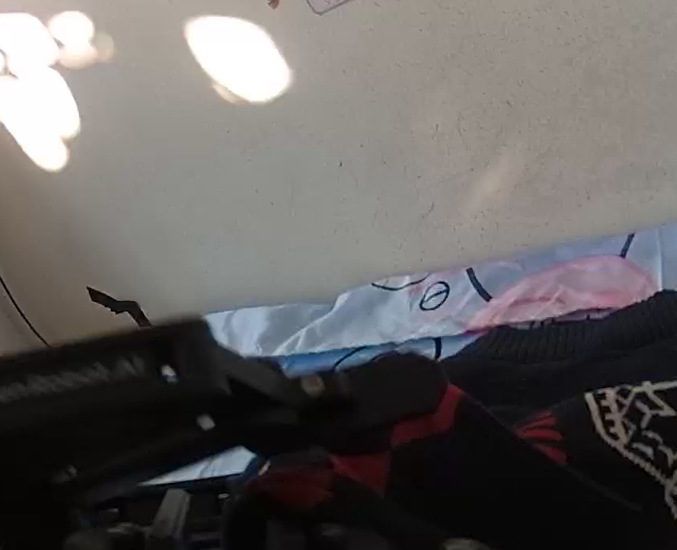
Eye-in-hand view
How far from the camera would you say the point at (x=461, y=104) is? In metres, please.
0.311 m

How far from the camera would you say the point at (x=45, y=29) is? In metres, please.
0.375 m

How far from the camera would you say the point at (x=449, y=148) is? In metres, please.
0.327 m

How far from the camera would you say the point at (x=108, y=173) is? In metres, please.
0.434 m

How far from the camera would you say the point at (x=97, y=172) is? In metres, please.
0.438 m

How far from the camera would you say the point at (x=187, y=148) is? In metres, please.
0.393 m

